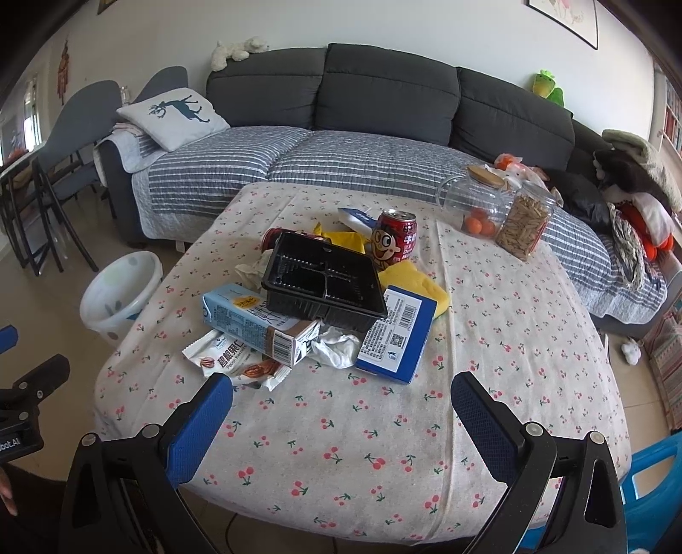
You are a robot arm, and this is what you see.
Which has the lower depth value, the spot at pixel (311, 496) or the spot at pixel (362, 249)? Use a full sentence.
Looking at the spot at pixel (311, 496) and the spot at pixel (362, 249), the camera sits closer to the spot at pixel (311, 496).

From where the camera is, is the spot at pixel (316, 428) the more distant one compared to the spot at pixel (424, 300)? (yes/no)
No.

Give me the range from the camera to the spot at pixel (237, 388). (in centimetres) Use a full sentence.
The photo places the spot at pixel (237, 388) at a depth of 23.2 centimetres.

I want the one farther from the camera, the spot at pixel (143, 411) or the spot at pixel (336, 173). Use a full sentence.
Of the pair the spot at pixel (143, 411) and the spot at pixel (336, 173), the one farther out is the spot at pixel (336, 173).

